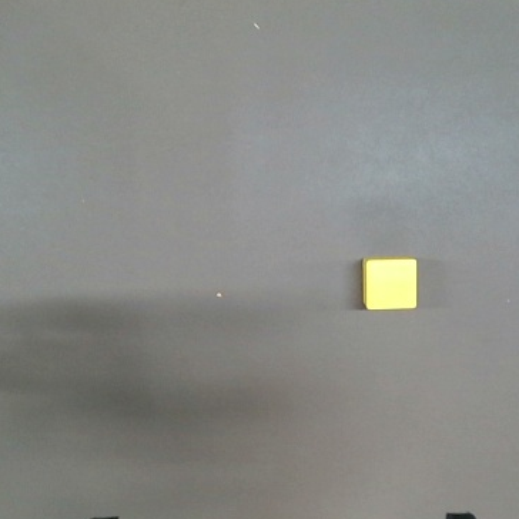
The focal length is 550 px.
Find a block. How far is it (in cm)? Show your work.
Location: (391, 283)
Edges: (361, 283), (418, 283)
Span in pixels = 418 - 361 = 57 px
True span ≈ 5.6 cm
Depth = focal length × true span / span in pixels = 550 × 5.6 / 57 = 54.0 cm
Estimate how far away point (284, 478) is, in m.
0.64
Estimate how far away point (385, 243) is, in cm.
58.5
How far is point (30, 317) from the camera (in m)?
0.60
